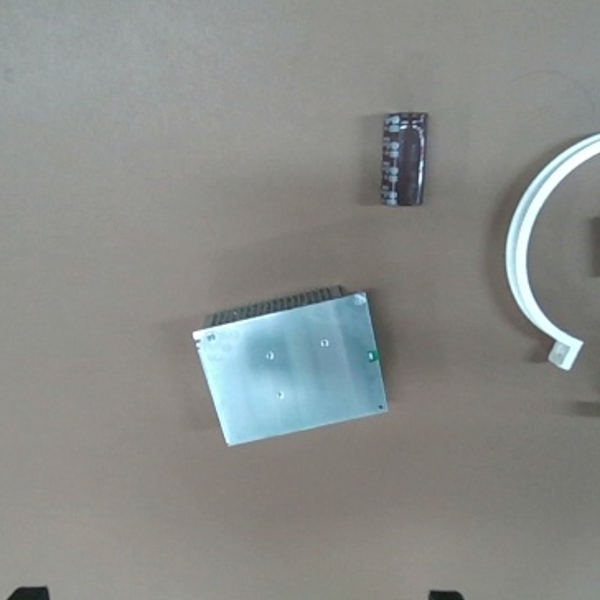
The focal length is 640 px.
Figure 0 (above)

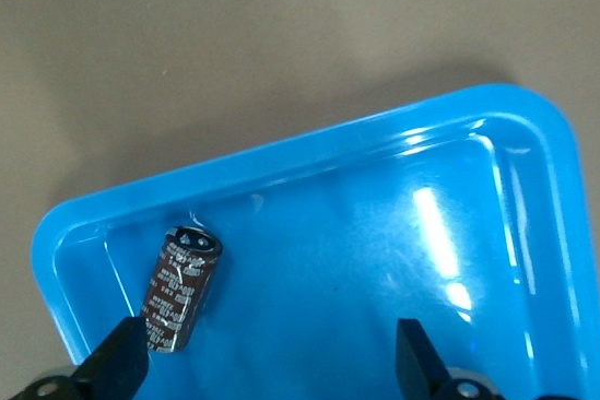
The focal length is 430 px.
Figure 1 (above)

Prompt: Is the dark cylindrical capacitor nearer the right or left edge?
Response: left

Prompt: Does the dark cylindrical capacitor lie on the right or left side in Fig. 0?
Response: right

